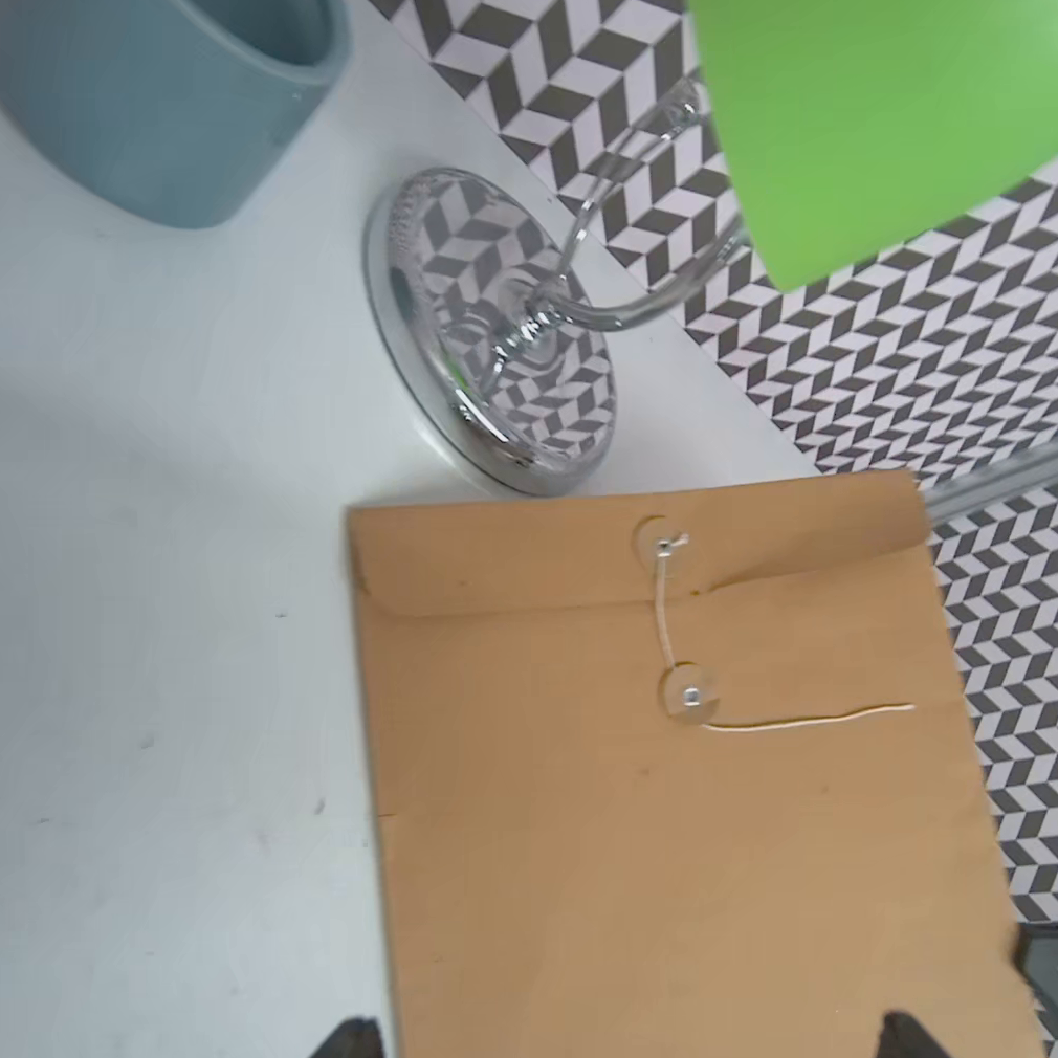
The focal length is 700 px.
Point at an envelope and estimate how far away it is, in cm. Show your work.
Position in the image: (674, 899)
Opposite edges: (385, 884), (995, 826)
Apparent size = √((995 - 385)² + (884 - 826)²) = 613 px
Actual size ≈ 23.5 cm
Distance = focal length · actual size / apparent size = 700 · 23.5 / 613 = 26.8 cm
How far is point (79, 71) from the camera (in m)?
0.196
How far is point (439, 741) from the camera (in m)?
0.261
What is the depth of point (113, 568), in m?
0.206
